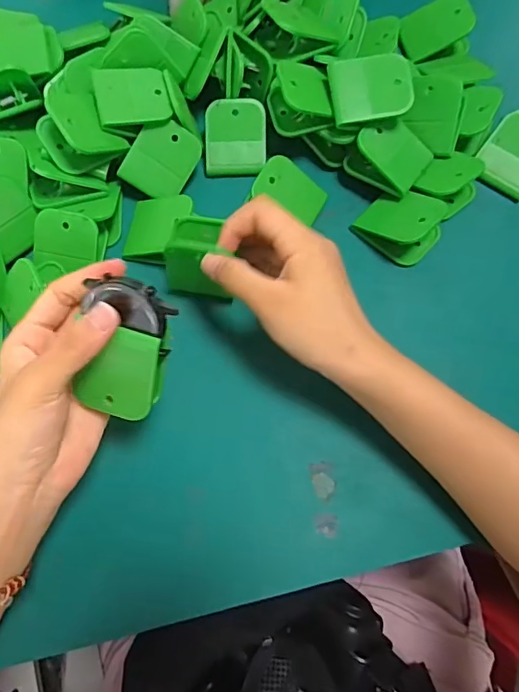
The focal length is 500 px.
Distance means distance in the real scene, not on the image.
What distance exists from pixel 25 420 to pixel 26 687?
0.566 metres

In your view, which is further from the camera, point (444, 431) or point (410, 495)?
point (410, 495)

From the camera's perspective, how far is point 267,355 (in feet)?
1.155

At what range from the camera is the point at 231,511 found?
1.080ft

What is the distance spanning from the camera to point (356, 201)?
0.401m

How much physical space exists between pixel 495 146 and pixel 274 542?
0.335 meters

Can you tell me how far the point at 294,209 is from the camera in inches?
14.92

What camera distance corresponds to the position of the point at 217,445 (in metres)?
0.342

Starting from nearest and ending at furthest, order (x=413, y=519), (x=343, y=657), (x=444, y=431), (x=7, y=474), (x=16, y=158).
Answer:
(x=7, y=474) → (x=444, y=431) → (x=413, y=519) → (x=16, y=158) → (x=343, y=657)

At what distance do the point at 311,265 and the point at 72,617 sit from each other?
259 mm

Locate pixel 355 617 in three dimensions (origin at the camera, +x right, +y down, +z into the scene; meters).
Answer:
(0.078, 0.230, 0.429)

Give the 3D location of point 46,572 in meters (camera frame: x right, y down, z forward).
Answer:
(-0.136, 0.144, 0.303)

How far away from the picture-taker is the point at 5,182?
34.3cm

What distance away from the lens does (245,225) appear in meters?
0.302

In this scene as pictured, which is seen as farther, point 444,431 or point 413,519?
point 413,519

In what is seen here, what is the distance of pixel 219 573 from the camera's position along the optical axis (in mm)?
317

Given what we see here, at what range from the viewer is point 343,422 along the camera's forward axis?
0.340m

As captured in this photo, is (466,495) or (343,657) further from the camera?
(343,657)

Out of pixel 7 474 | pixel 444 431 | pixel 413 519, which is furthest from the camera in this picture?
pixel 413 519

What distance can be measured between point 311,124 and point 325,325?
7.20 inches

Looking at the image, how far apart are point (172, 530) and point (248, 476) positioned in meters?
0.062

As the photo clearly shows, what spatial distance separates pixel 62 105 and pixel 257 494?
11.61 inches

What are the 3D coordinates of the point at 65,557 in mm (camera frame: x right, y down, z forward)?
(-125, 135, 307)
